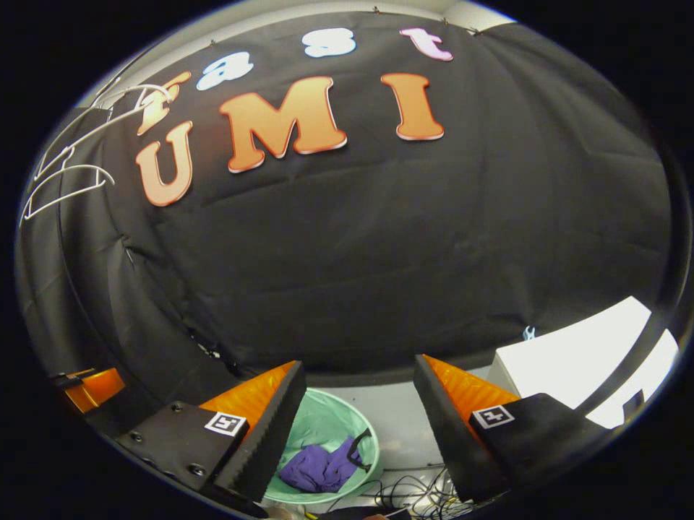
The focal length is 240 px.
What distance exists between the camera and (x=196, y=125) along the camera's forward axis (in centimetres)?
54.2

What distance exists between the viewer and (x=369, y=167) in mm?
643

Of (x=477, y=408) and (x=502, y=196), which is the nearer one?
(x=477, y=408)

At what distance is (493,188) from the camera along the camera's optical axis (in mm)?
644

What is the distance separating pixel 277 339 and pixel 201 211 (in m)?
0.642

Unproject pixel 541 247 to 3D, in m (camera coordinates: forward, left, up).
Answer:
(0.701, -0.797, 0.067)

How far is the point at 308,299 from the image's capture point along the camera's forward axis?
0.804m

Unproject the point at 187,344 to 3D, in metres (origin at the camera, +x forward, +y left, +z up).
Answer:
(0.826, 0.754, -0.444)

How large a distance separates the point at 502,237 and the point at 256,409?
89.6 cm

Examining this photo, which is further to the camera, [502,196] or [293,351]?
[293,351]

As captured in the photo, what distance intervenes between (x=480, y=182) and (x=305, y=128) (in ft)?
1.950

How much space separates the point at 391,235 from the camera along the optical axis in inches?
28.38

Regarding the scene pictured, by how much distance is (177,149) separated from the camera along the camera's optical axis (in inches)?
22.22

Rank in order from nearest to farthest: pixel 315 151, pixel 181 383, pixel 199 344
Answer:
pixel 315 151 → pixel 181 383 → pixel 199 344

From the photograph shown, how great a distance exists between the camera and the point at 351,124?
590mm

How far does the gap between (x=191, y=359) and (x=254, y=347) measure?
1.112 ft

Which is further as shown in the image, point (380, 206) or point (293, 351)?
point (293, 351)

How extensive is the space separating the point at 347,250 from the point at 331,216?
0.133 meters

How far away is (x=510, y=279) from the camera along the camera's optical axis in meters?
0.769

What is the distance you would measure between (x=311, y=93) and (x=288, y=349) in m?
1.101

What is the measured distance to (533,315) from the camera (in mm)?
825

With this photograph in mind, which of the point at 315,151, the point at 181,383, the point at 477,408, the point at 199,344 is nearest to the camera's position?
the point at 477,408

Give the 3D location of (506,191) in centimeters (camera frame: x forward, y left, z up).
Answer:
(64.2, -56.0, 28.0)
